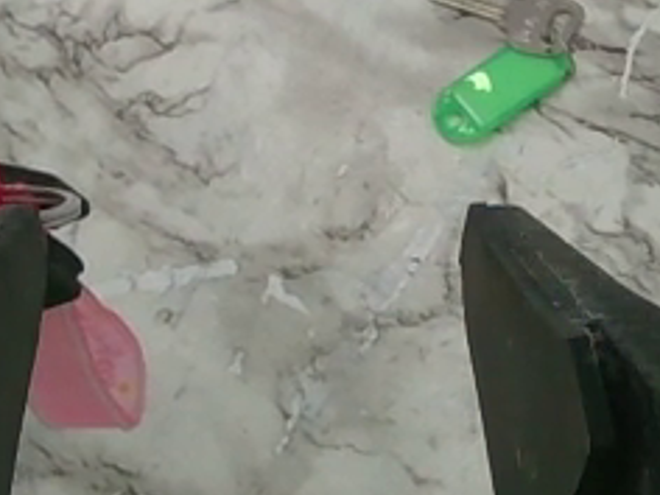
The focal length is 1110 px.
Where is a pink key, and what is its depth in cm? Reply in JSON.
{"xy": [88, 381], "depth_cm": 22.4}
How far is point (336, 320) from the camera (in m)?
0.341
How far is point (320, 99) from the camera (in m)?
0.374
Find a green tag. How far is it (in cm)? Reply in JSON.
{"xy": [510, 79], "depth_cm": 35.4}
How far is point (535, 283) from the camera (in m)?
0.112
